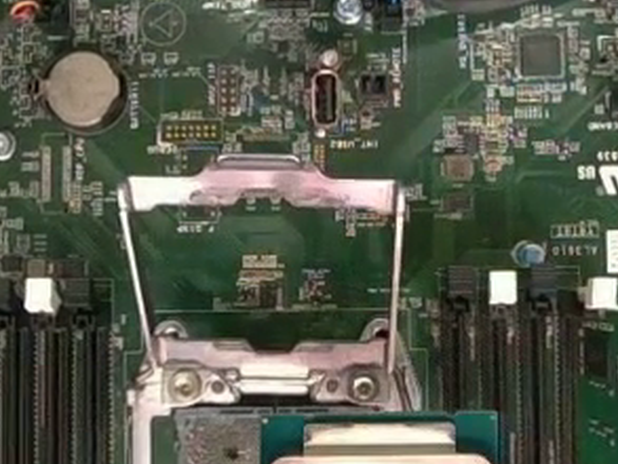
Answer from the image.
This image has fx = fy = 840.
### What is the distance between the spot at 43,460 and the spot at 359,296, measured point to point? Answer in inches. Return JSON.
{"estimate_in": 3.7}

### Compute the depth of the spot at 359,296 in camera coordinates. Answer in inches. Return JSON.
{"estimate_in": 8.8}

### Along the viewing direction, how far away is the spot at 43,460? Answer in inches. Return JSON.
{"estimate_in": 8.8}

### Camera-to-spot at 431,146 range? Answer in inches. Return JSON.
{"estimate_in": 8.8}

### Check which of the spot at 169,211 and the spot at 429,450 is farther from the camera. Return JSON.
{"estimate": "spot at 169,211"}

